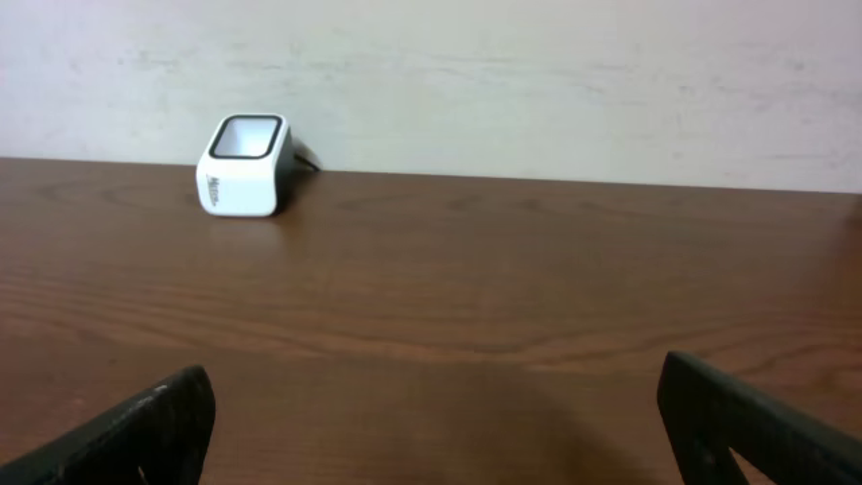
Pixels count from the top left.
- Compared to 6cm, is the white barcode scanner at [247, 156] wider? Yes or no?
- yes
